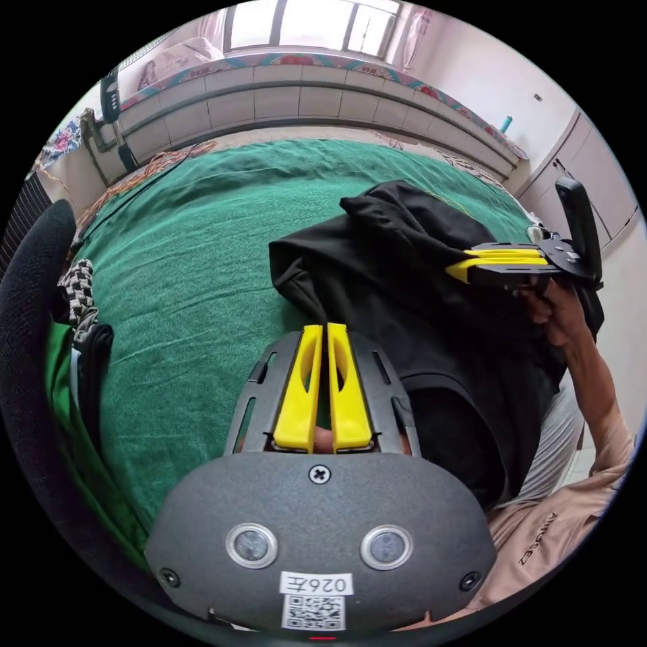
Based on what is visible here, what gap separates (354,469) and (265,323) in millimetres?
216

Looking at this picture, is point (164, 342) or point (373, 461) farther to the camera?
point (164, 342)

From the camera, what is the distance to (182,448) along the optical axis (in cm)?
17.5

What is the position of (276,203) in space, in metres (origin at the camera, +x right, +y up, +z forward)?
(-0.100, 0.252, 0.321)

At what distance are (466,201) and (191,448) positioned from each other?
92.3 centimetres

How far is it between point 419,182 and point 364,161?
17.5 centimetres

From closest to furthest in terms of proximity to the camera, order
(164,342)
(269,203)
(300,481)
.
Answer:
(300,481) → (164,342) → (269,203)

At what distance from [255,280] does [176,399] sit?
0.200 m

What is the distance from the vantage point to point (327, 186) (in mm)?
360

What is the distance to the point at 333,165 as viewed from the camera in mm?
383

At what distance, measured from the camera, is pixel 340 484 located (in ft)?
0.155

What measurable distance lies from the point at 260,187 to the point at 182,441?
49.4 cm

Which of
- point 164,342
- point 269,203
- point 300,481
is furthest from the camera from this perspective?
point 269,203

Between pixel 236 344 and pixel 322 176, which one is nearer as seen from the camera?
pixel 236 344

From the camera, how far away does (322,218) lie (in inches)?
12.42

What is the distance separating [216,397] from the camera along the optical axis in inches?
8.01

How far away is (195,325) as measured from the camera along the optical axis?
8.98 inches

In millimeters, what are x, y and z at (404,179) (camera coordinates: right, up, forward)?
(223, 431, 415)

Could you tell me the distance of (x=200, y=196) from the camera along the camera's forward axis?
1.042 ft

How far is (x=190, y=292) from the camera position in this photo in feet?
0.794

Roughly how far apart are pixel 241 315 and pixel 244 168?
1.320 ft

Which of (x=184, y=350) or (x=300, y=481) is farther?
(x=184, y=350)

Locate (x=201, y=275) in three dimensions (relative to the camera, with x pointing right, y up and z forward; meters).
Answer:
(-0.196, 0.086, 0.252)
